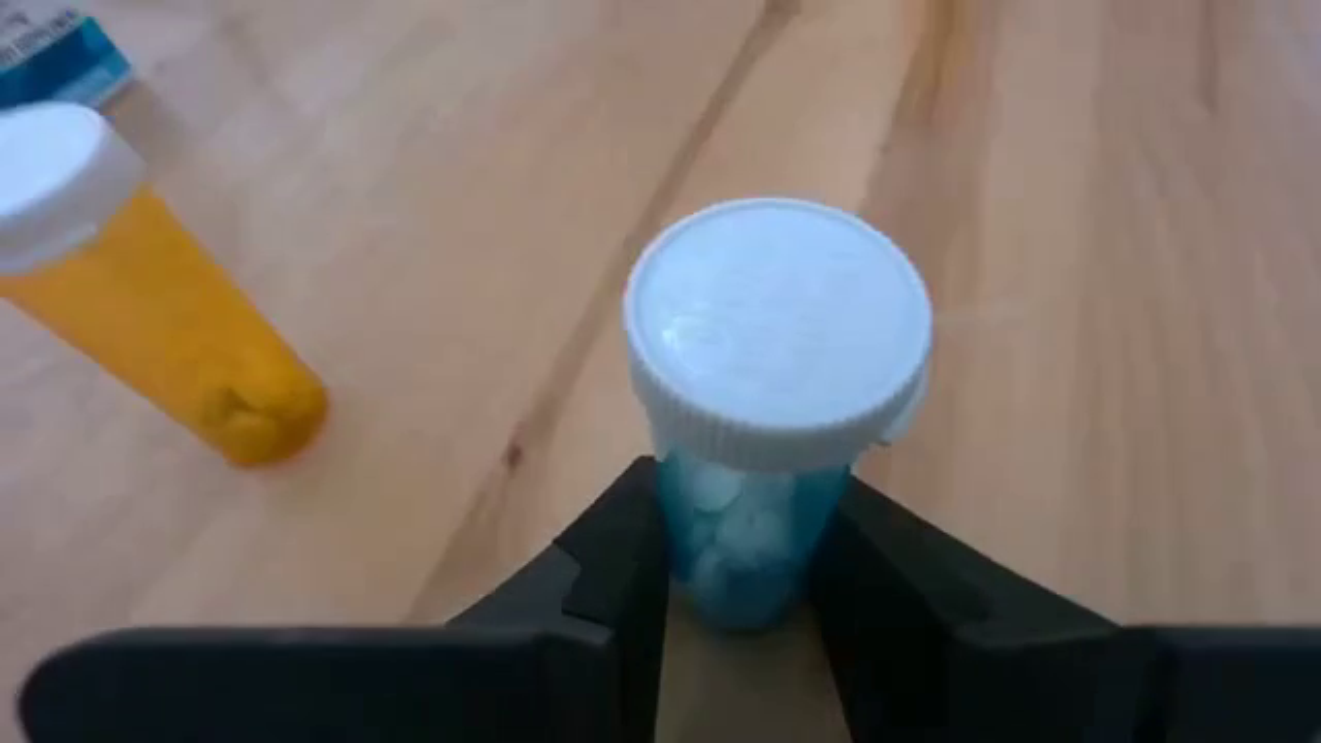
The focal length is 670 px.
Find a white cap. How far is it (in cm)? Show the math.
Location: (777, 306)
Edges: (628, 334), (931, 334)
Apparent span = 931 - 628 = 303 px
Actual span ~ 2.5 cm
Depth = focal length * actual span / apparent span = 670 * 2.5 / 303 = 5.5 cm
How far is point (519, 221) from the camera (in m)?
0.16
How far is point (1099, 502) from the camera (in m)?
0.11
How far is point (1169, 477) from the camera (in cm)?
11.1
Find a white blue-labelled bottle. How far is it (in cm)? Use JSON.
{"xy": [62, 60], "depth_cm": 19.8}
